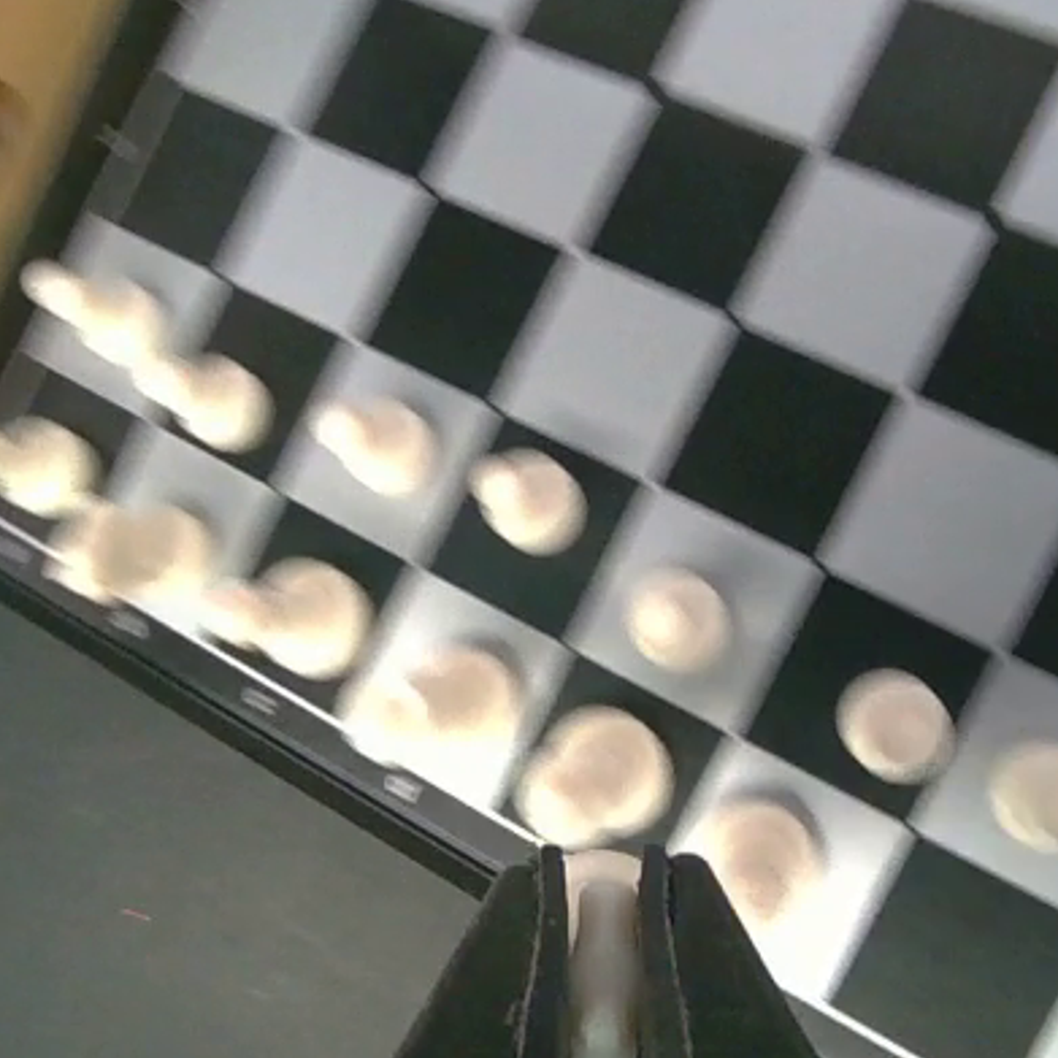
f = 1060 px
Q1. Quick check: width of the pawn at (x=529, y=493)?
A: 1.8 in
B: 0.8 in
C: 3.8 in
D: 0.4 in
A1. B

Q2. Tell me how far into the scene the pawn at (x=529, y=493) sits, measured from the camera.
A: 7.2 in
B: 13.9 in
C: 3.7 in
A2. A

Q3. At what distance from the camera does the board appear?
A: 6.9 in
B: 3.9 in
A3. A

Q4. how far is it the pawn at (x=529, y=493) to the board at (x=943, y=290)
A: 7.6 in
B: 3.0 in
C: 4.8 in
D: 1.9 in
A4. B

